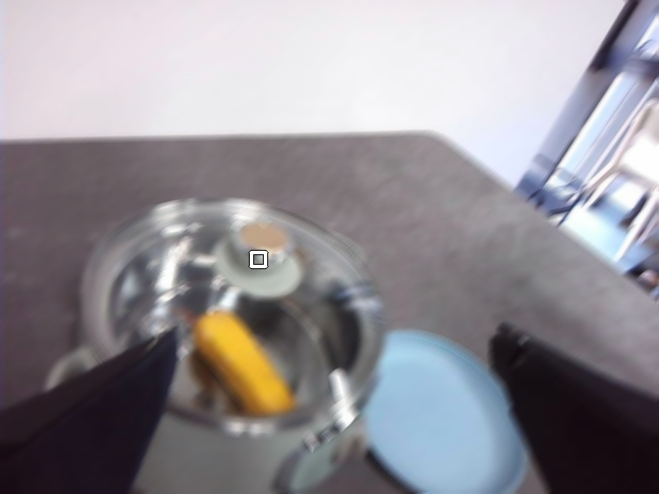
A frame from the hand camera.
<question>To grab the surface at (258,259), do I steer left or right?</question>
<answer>left</answer>
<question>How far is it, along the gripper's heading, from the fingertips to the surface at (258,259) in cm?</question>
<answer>20.5 cm</answer>
